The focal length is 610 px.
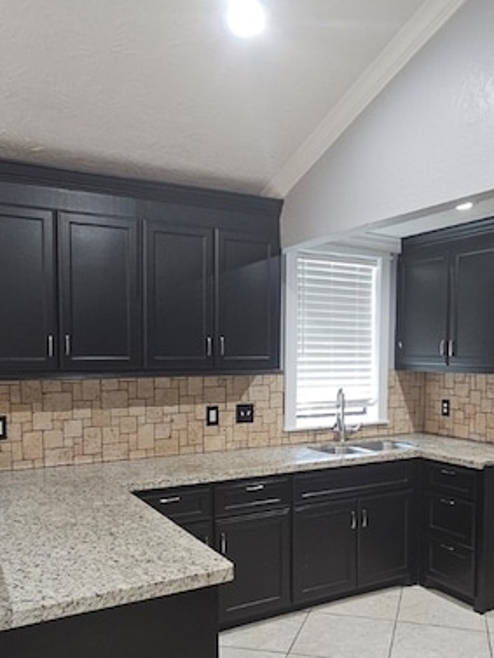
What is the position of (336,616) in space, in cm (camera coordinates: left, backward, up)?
(-52, -327, -166)

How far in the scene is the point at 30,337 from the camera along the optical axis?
298cm

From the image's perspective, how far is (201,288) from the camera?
3.40 meters

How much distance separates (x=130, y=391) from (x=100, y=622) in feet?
6.43

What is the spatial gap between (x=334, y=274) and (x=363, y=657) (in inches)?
97.4

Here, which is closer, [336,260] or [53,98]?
[53,98]

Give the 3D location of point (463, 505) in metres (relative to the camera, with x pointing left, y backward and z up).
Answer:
(-1.31, -3.43, -1.07)

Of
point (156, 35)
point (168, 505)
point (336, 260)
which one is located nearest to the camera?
point (156, 35)

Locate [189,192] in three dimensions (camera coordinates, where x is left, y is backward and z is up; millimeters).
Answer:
(282, -3384, 702)

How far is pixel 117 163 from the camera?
3.14 metres

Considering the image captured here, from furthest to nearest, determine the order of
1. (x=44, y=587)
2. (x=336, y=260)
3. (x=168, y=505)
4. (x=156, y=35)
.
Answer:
(x=336, y=260), (x=168, y=505), (x=156, y=35), (x=44, y=587)

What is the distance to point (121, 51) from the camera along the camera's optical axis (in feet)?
8.17

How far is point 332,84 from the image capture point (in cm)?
281

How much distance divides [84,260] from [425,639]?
8.57 feet

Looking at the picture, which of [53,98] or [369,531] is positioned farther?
[369,531]

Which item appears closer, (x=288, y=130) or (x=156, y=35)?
(x=156, y=35)

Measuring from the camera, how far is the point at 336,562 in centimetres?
344

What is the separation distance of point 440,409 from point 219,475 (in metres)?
2.08

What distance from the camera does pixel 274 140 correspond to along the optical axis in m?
3.12

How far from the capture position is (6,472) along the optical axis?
10.3 feet

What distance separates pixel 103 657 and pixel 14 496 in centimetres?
116

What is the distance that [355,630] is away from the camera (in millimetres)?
3095

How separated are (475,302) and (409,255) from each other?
0.75 m
